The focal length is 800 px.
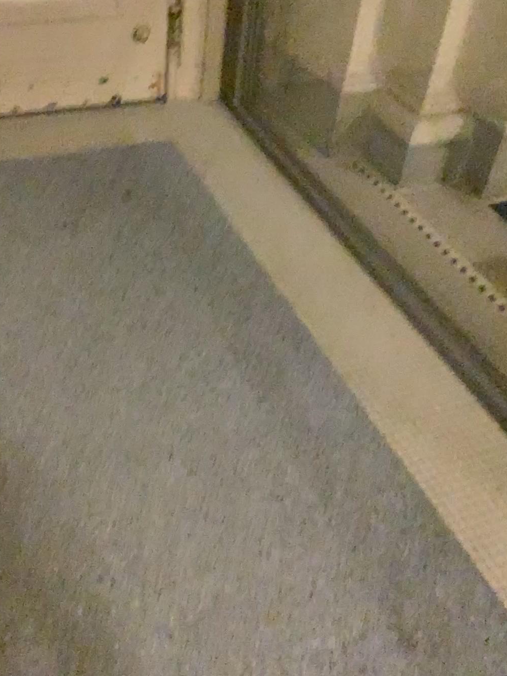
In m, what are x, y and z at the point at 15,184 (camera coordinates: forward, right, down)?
(2.36, -0.71, -0.46)

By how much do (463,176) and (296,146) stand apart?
1.84ft

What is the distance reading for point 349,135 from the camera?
2.60 m

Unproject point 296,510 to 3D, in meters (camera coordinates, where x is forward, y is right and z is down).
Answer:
(1.60, 0.08, 0.34)

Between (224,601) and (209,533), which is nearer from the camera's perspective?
(224,601)

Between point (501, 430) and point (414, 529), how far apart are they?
46 cm

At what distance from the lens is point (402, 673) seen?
1.38m

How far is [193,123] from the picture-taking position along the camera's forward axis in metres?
2.72

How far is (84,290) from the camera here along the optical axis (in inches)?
79.8

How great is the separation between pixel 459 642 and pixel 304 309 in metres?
0.89

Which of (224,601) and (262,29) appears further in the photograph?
(262,29)

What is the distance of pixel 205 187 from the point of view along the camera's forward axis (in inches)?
95.9

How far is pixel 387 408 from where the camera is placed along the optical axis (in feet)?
6.05

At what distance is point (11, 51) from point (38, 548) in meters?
1.69

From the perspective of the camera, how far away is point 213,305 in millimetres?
2040

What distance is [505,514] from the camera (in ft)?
5.45

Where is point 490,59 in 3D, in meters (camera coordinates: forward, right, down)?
(2.40, 0.71, -0.84)

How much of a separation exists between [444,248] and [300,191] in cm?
49

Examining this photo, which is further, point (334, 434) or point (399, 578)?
point (334, 434)

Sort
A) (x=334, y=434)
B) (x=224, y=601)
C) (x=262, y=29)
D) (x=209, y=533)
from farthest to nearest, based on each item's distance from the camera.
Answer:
(x=262, y=29), (x=334, y=434), (x=209, y=533), (x=224, y=601)

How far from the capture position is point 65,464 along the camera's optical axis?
1622 millimetres

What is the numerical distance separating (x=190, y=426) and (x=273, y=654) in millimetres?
516

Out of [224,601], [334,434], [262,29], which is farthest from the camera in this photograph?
[262,29]
